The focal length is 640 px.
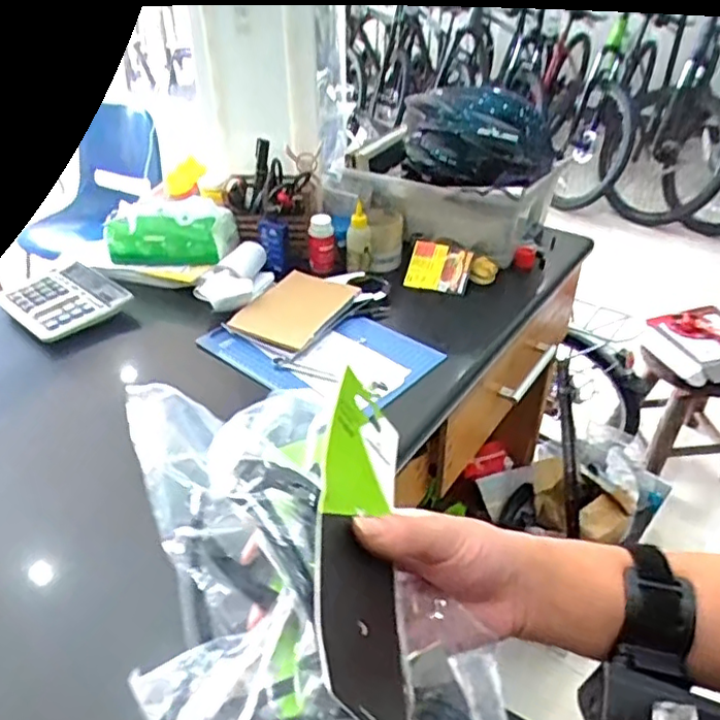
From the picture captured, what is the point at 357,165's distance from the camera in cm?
121.2

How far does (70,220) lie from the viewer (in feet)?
8.435

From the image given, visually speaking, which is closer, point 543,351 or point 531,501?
point 543,351

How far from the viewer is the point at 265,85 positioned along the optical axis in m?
1.079

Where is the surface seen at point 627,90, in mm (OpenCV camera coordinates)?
(989, -997, 2383)

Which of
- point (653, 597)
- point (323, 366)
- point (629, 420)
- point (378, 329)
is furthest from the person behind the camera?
point (629, 420)

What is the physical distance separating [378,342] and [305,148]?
0.398m

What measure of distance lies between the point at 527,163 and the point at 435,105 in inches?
7.36

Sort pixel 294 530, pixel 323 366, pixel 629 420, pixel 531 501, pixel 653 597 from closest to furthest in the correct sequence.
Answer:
pixel 294 530
pixel 653 597
pixel 323 366
pixel 531 501
pixel 629 420

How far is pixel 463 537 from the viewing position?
13.52 inches

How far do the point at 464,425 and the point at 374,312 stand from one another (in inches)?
20.69

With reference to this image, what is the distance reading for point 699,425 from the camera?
2.150 metres

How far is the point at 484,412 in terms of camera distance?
4.734ft

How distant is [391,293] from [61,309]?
0.535 m

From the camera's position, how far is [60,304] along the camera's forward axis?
1031 millimetres

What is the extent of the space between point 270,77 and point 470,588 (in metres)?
0.964

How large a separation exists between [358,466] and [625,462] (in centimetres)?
157.8

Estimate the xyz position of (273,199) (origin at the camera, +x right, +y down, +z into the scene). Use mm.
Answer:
(-151, -281, 1130)

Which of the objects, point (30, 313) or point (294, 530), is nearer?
point (294, 530)

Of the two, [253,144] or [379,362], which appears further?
[253,144]

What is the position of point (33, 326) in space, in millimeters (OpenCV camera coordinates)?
(-508, -52, 1003)

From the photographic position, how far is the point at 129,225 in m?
1.109

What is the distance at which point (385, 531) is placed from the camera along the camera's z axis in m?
0.309
